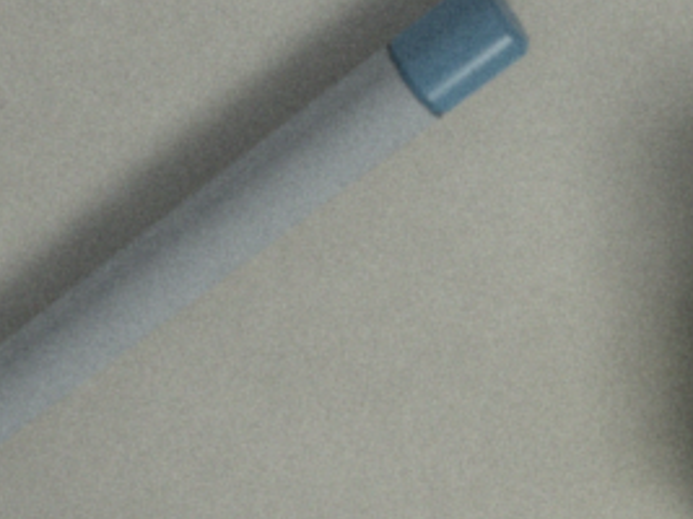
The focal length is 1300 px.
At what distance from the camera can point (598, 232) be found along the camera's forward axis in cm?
17.4

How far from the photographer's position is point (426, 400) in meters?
0.188

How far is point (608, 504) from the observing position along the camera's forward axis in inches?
7.87

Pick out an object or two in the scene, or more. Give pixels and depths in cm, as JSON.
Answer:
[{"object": "pen", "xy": [175, 260], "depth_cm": 16.3}]

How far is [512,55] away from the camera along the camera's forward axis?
0.150 metres

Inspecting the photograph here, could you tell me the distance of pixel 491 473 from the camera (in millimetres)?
196

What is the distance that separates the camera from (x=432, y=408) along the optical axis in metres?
0.189

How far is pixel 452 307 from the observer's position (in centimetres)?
18.0
